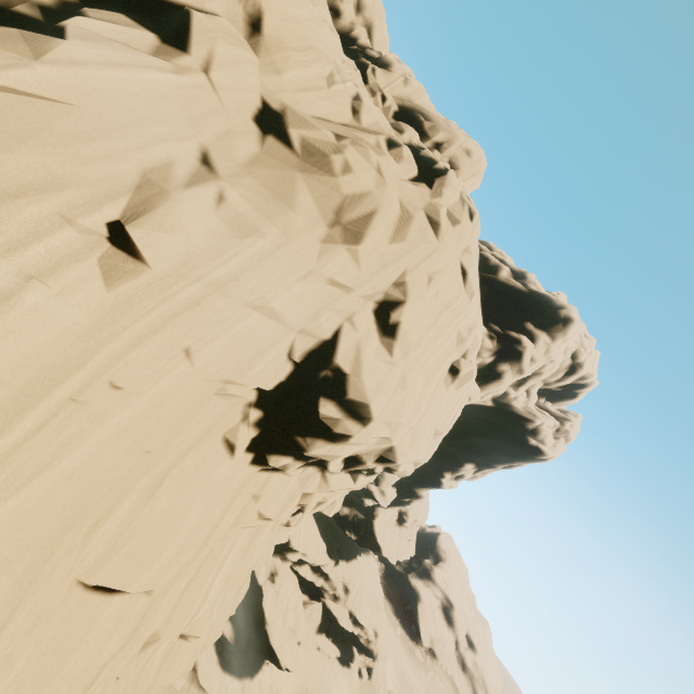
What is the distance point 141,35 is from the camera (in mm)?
7375

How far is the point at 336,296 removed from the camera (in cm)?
957

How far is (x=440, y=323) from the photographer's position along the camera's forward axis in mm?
13195

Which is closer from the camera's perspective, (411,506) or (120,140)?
(120,140)

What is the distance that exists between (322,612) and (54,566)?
1893 inches

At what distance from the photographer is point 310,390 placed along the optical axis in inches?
412

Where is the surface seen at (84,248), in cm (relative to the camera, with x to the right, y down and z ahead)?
(-373, -139, 492)

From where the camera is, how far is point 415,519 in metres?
53.5

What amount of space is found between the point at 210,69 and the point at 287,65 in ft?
10.3

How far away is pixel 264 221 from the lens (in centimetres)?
694

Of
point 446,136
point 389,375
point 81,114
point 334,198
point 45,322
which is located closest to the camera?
point 45,322

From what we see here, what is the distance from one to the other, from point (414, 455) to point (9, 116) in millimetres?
13475

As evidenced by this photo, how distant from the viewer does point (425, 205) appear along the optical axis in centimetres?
1216

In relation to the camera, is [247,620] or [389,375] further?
[247,620]

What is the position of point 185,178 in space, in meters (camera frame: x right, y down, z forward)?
(-2.87, -3.01, 6.19)

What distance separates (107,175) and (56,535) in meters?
5.81

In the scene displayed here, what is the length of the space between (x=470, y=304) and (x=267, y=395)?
29.8ft

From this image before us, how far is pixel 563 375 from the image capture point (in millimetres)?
36750

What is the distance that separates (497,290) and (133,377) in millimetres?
30396

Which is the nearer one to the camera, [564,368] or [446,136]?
[446,136]

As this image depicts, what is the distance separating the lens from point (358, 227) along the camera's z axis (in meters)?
8.62

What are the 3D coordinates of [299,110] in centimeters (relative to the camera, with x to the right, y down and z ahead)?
(-137, -687, 1006)

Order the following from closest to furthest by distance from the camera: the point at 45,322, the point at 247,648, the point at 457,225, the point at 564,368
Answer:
the point at 45,322 < the point at 457,225 < the point at 247,648 < the point at 564,368
